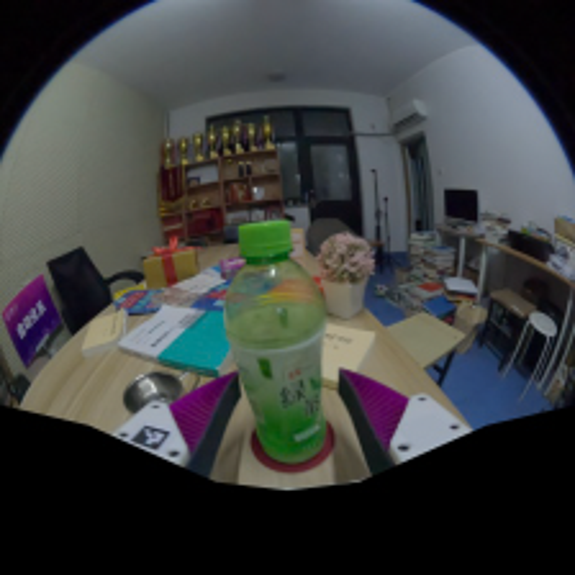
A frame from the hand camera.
[INFO] the spot at pixel [227, 471] range from camera: 16 centimetres
[INFO] the spot at pixel [178, 406] or the spot at pixel [399, 435] farther away: the spot at pixel [178, 406]
[INFO] the spot at pixel [311, 291] observed depth: 12 centimetres
[INFO] the spot at pixel [219, 409] z distance from camera: 10 centimetres
[INFO] distant one of the spot at pixel [178, 340], the spot at pixel [350, 394]: the spot at pixel [178, 340]
[INFO] real distance the spot at pixel [178, 406] to the spot at pixel [227, 471]: 14 centimetres
[INFO] distance from the spot at pixel [178, 340] to the spot at pixel [350, 394]: 35 centimetres
